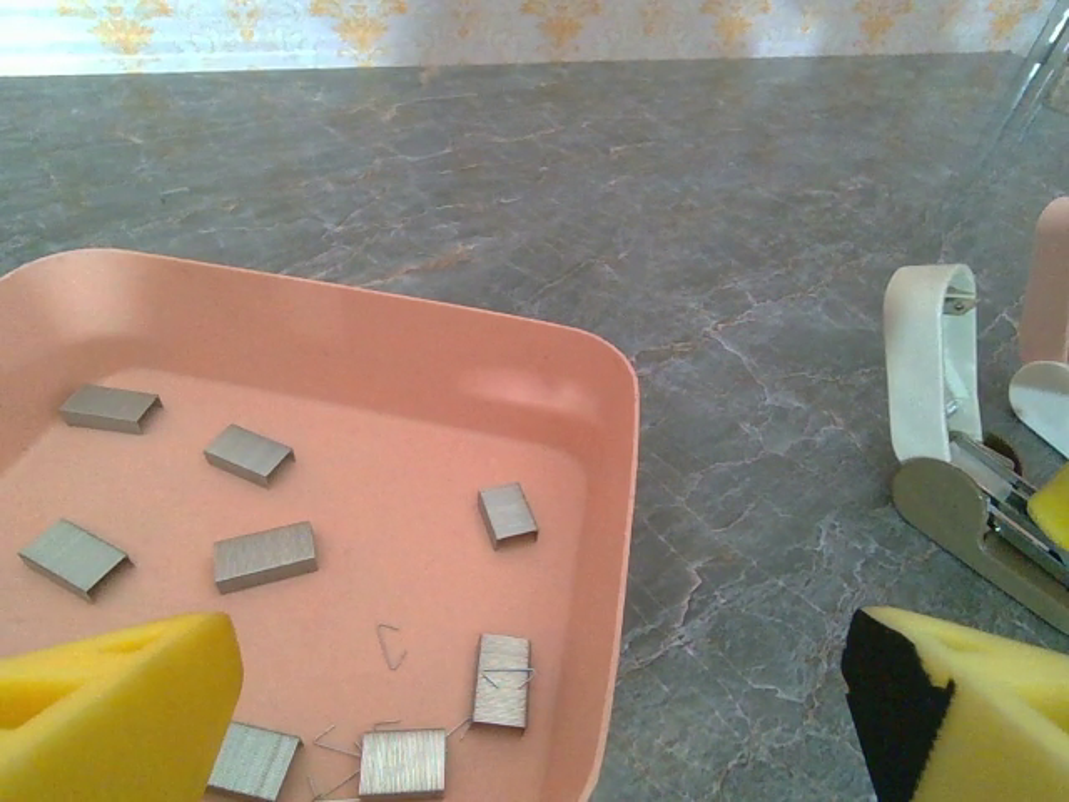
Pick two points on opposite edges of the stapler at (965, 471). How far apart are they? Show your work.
True span: about 9.6 cm
Edges: (890, 279), (1014, 596)
Span in the image = sqrt((1014 - 890)^2 + (596 - 279)^2) = 340 px
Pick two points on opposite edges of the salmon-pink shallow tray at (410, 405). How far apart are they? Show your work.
True span: about 11.6 cm
Edges: (281, 730), (328, 284)
Span in the image = sqrt((328 - 281)^2 + (730 - 284)^2) = 448 px
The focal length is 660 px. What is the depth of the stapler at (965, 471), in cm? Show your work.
Distance = focal length * true span / span in the image = 660 * 9.6 / 340 = 18.6 cm
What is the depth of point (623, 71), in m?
0.486
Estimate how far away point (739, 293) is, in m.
0.285
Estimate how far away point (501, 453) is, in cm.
20.6
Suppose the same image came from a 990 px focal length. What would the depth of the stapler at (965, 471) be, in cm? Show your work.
Distance = focal length * true span / span in the image = 990 * 9.6 / 340 = 28.0 cm
